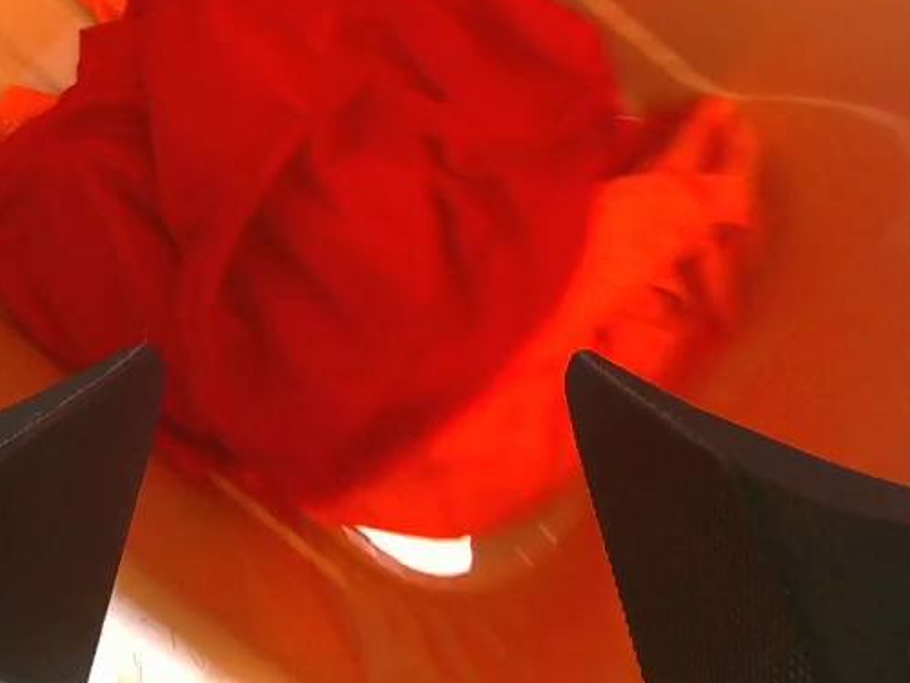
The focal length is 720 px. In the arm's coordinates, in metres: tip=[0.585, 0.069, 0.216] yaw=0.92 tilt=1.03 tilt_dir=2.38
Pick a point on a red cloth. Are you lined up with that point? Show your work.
Red cloth: pixel (273, 191)
Spot straight below the gripper: (318, 374)
Offset right in the picture ≈ -0.016 m
Offset up in the picture ≈ 0.058 m
Picture right, in the arm's axes = (cos(yaw), sin(yaw)) = (cos(0.92), sin(0.92)) = (0.606, 0.796)
Picture up, in the arm's axes = (-sin(yaw), cos(yaw)) = (-0.796, 0.606)
Move = offset right × picture right + offset up × picture up = -0.016 × (0.606, 0.796) + 0.058 × (-0.796, 0.606) = (-0.056, 0.022) m
New position = tip + move = (0.585, 0.069) + (-0.056, 0.022) = (0.529, 0.091) m
Length of the move = √((-0.056)² + 0.022²) = 0.060 m
Lined up (within 0.02 m)? 0.060 ≥ 0.02, so no
